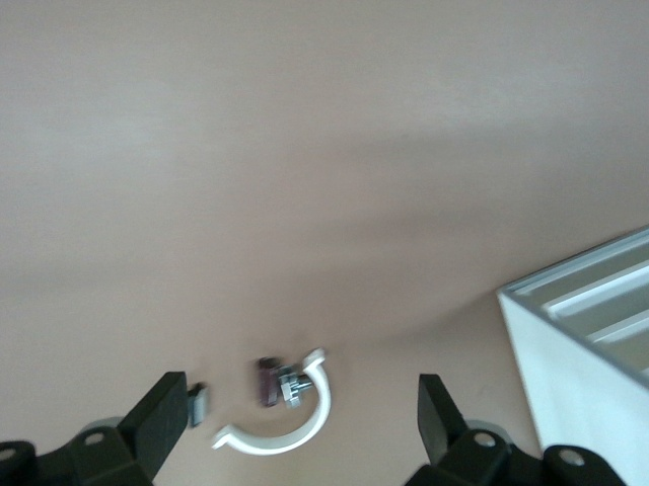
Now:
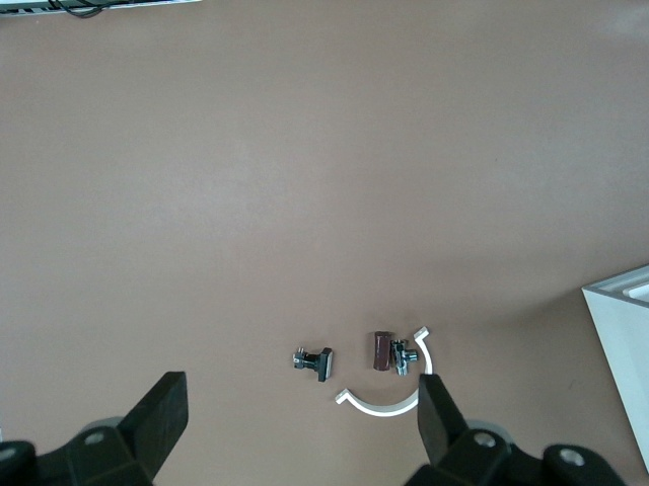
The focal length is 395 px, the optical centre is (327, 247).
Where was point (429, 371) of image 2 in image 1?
[325, 400]
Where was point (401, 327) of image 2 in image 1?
[289, 351]
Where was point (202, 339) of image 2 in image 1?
[22, 390]
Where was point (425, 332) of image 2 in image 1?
[321, 356]
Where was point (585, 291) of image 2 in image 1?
[502, 296]
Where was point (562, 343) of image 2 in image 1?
[474, 351]
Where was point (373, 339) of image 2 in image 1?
[256, 368]
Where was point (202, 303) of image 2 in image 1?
[12, 345]
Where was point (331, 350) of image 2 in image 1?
[204, 385]
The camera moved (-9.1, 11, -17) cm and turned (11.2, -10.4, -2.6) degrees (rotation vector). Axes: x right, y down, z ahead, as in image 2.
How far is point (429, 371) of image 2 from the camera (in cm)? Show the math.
In image 1: (325, 400)
Lens distortion: small
Without the rotation = (325, 400) rotated by (-11.2, 10.4, 2.6) degrees = (392, 502)
Parallax in y = 502 - 371 = 131 px
Pixels from centre = 502 - 247 = 255 px
Depth = (focal length * move down - pixels from centre * move ahead) / parallax = (395 * 11 - 255 * (-17)) / 131 = (4345 - (-4335)) / 131 = 8680 / 131 = 66.3 cm
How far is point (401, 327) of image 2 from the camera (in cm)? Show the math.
In image 1: (289, 351)
Lens distortion: small
Without the rotation = (289, 351) rotated by (-11.2, 10.4, 2.6) degrees = (354, 439)
Parallax in y = 439 - 327 = 112 px
Pixels from centre = 439 - 247 = 192 px
Depth = (focal length * move down - pixels from centre * move ahead) / parallax = (395 * 11 - 192 * (-17)) / 112 = (4345 - (-3264)) / 112 = 7609 / 112 = 67.9 cm
